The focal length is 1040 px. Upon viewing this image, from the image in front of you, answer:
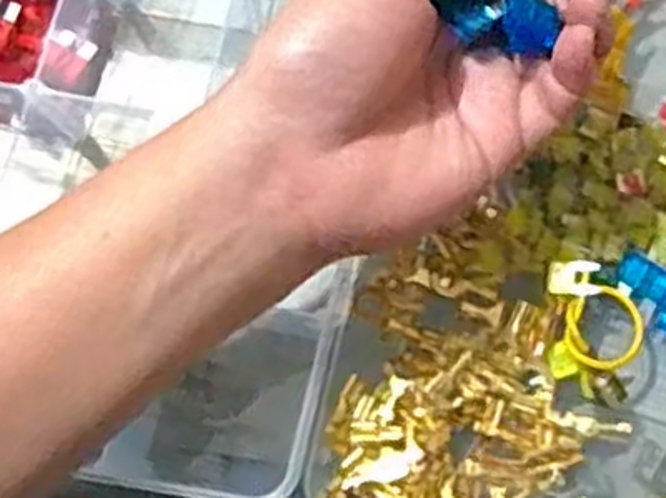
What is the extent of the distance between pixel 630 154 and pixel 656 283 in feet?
0.150

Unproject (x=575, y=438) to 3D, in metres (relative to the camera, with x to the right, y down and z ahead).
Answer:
(0.078, 0.060, 0.338)

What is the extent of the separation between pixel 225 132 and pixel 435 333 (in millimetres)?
110

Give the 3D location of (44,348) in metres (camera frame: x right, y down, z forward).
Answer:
(-0.072, 0.024, 0.269)

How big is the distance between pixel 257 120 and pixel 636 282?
0.157 m

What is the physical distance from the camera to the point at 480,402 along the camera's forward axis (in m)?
0.336

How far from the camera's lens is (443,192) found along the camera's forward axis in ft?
0.935

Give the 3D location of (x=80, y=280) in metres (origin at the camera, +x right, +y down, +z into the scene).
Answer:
(-0.063, 0.007, 0.270)

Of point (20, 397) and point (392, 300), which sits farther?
point (392, 300)

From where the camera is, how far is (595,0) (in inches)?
10.89

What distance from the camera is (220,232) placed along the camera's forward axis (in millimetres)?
273

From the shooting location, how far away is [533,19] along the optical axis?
297mm

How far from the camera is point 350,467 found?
12.97 inches

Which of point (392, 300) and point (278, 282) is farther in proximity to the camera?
point (392, 300)

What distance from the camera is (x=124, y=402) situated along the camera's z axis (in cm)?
28.4

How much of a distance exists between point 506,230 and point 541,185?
0.067 feet

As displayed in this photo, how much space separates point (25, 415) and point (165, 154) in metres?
0.074

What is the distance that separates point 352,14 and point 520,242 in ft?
0.377

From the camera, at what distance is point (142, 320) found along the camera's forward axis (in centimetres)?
27.5

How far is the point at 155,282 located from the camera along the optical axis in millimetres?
273

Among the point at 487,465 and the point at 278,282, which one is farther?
the point at 487,465
